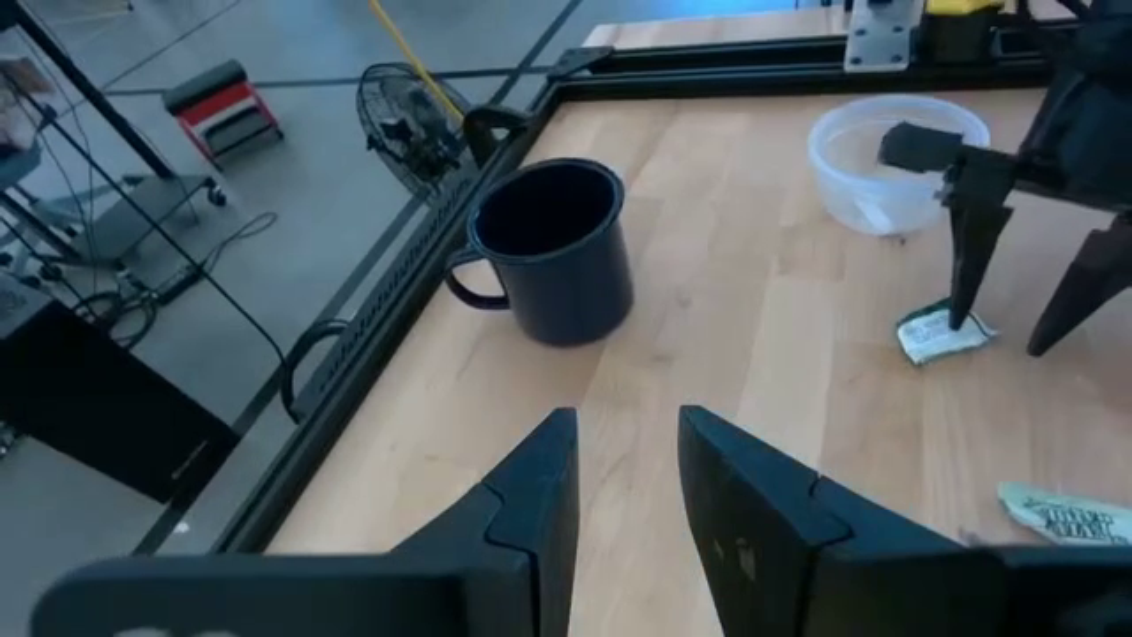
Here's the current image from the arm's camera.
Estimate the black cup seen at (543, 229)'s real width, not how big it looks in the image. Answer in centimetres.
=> 11.2 centimetres
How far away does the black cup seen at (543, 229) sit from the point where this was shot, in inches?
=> 16.1 inches
